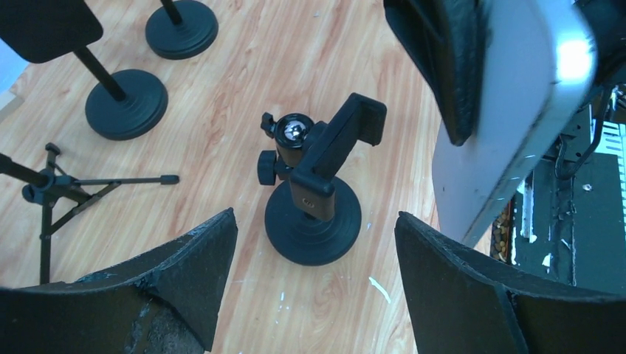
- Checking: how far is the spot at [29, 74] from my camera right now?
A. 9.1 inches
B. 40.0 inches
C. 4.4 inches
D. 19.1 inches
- D
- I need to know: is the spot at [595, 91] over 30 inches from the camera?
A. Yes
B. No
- B
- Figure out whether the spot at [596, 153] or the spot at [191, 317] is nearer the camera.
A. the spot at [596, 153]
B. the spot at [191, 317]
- B
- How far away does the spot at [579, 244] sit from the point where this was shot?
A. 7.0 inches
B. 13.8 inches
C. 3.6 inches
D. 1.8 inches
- B
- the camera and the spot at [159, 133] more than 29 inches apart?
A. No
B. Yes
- A
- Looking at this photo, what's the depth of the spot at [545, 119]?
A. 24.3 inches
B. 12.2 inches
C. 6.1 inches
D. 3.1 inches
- D
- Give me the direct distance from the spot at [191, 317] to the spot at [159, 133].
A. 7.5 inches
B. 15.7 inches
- B
